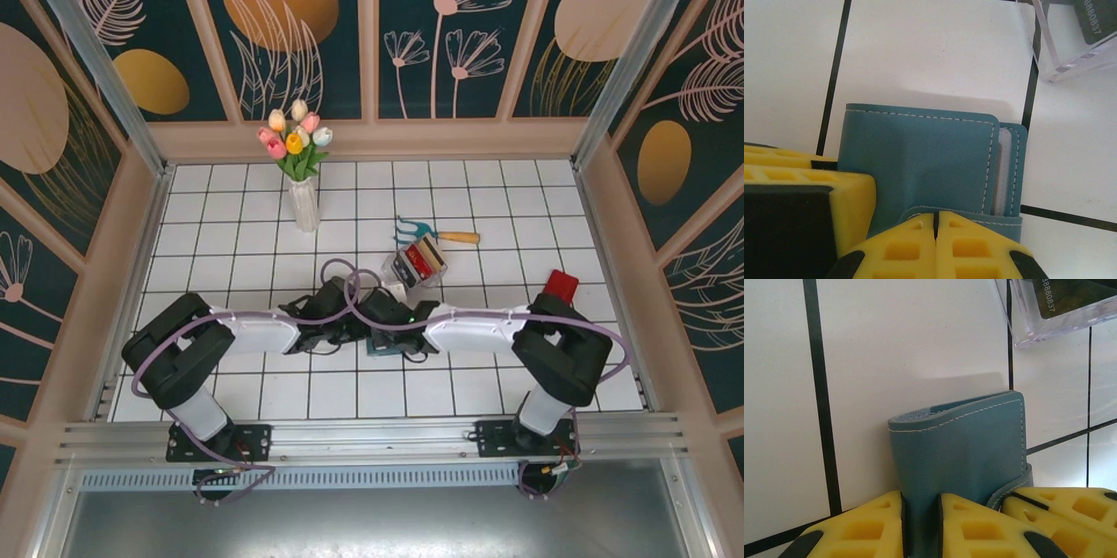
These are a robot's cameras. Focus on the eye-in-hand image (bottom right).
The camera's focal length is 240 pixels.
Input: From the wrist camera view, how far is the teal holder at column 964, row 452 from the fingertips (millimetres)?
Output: 26 millimetres from the fingertips.
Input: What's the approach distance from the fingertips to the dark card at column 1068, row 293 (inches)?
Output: The dark card at column 1068, row 293: 2.6 inches.
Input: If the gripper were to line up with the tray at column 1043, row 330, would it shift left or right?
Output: Confirmed: right.
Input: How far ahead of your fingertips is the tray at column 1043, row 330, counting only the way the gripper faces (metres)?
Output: 0.069 metres more.
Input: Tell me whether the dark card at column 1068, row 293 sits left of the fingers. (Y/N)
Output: N
